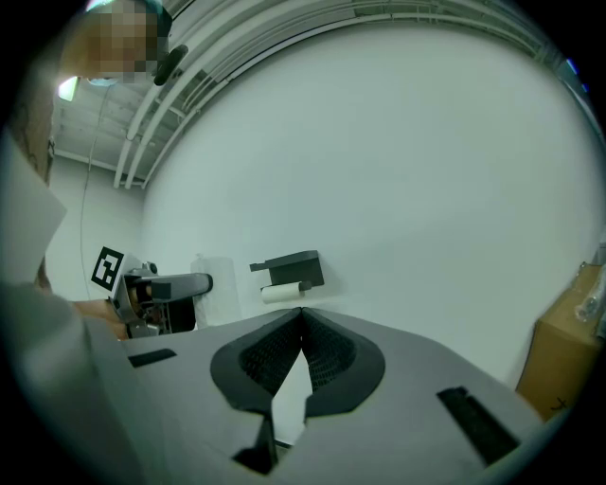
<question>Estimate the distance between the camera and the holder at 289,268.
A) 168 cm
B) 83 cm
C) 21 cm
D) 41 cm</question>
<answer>D</answer>
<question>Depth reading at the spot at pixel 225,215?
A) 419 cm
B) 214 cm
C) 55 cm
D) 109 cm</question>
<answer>C</answer>
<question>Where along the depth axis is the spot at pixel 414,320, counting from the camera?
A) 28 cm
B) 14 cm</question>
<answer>A</answer>
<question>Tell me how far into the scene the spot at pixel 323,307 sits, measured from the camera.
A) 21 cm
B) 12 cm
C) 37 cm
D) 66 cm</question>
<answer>C</answer>
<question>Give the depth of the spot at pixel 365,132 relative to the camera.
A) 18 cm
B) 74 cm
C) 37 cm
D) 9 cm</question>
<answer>C</answer>
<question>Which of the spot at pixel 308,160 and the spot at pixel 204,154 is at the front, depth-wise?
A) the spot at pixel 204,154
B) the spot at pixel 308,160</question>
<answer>B</answer>
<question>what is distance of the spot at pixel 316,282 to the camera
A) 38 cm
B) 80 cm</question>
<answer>A</answer>
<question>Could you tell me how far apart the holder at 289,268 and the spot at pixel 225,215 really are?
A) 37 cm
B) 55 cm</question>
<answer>A</answer>
